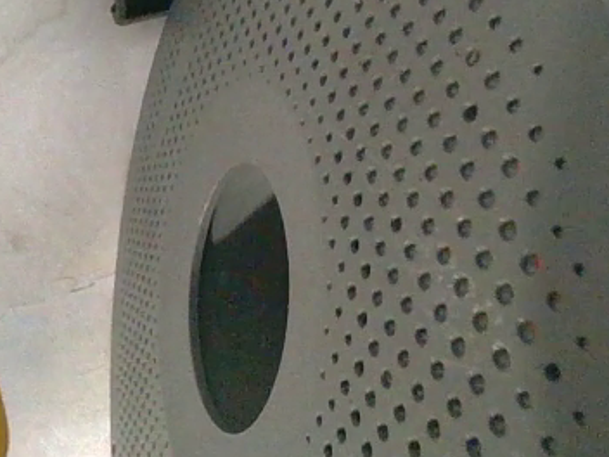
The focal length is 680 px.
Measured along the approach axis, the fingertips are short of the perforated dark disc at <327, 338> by 1.6 cm.
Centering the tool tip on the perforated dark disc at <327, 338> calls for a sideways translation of 1.0 cm to the right.
